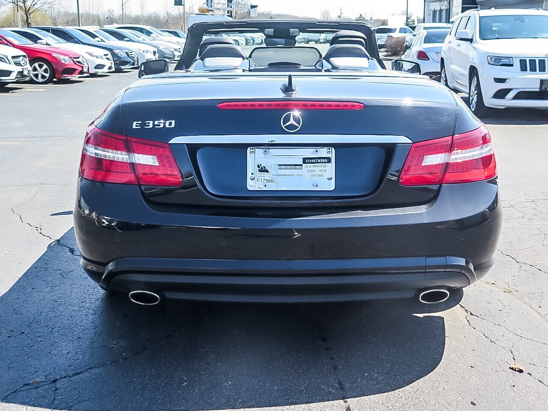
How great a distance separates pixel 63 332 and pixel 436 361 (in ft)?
5.85

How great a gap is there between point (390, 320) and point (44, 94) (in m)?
14.1

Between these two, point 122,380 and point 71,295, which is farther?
point 71,295

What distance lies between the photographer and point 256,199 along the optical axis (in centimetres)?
269

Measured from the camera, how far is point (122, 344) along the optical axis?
3169 millimetres

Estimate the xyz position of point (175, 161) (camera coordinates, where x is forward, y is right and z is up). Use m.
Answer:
(2.70, -0.40, 0.18)

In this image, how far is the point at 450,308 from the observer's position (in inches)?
140

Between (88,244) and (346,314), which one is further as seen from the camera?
(346,314)

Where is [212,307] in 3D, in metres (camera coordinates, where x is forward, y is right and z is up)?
(3.59, -0.33, -0.54)

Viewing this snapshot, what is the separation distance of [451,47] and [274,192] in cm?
1121

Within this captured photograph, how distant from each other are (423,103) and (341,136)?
1.39 feet

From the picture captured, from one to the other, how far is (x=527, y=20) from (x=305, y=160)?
9.99 metres

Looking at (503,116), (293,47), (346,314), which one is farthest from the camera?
(503,116)

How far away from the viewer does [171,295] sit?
2808 mm

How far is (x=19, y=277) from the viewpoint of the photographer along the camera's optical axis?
4.03 metres

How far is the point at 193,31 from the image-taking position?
5.23 metres

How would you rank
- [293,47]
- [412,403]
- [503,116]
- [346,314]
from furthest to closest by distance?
[503,116] → [293,47] → [346,314] → [412,403]

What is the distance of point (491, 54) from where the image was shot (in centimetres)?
1024

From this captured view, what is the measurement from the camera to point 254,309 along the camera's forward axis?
3.56m

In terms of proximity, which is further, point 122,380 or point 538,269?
point 538,269

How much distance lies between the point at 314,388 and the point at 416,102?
1271 millimetres

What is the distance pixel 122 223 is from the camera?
2.76 m

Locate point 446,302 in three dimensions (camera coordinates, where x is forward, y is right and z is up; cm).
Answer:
(362, 94, -53)
